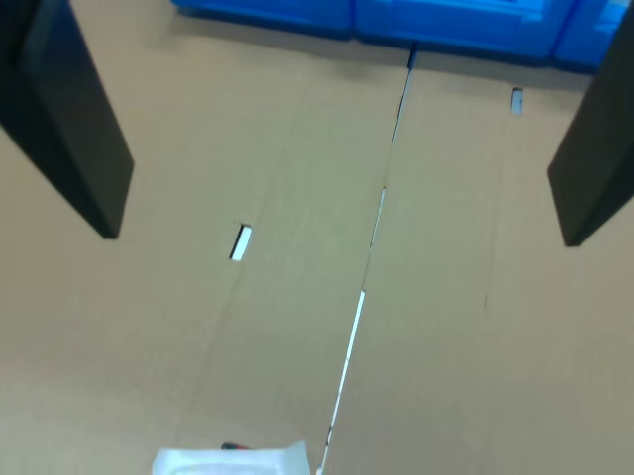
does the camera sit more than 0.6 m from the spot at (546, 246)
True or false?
False
